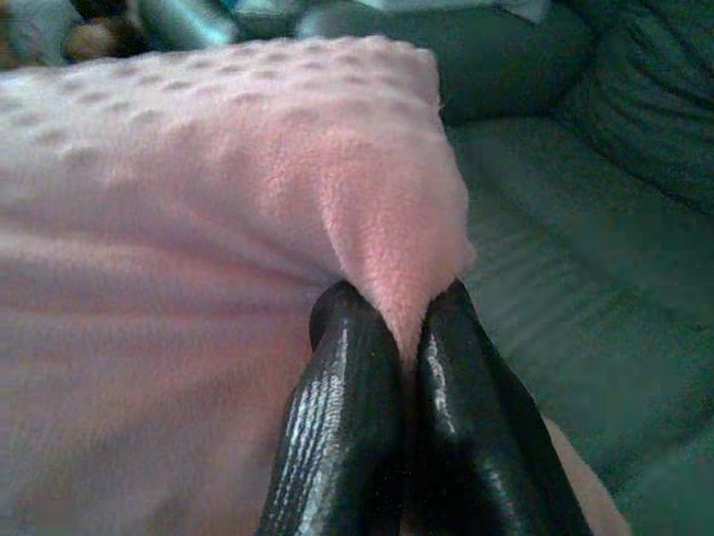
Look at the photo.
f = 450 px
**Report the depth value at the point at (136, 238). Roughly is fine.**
About 99mm.

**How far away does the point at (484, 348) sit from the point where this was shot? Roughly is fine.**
About 67mm.

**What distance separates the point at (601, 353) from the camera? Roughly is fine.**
About 472mm.

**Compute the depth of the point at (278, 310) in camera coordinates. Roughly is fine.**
About 101mm.

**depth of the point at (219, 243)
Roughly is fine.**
About 99mm.

